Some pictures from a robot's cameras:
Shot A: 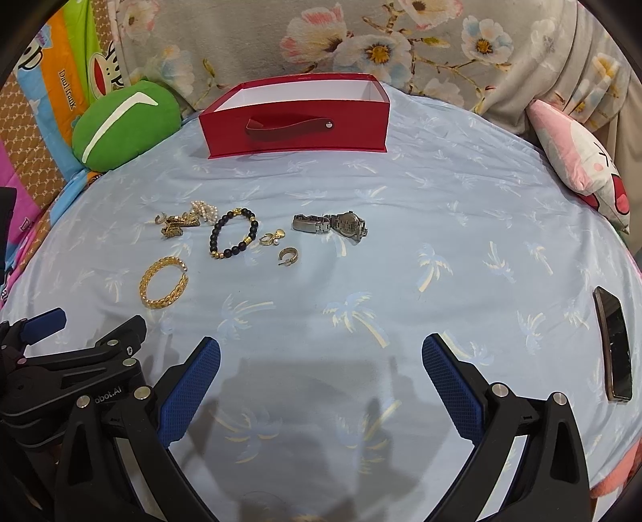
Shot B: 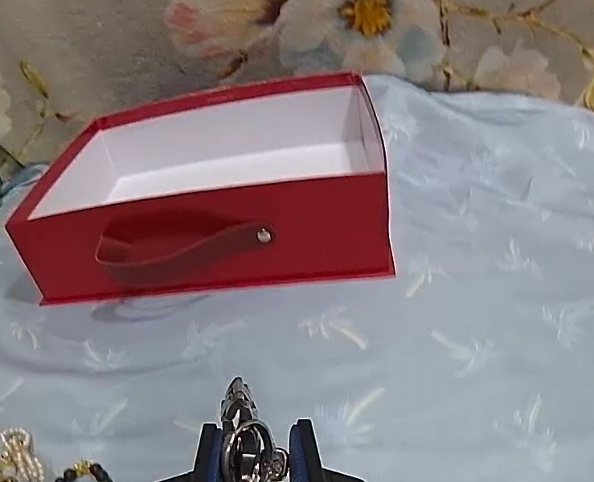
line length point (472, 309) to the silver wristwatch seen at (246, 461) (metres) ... 0.276
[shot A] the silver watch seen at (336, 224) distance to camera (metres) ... 0.249
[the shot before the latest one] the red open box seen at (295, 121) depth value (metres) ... 0.346
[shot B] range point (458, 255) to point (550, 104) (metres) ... 0.359
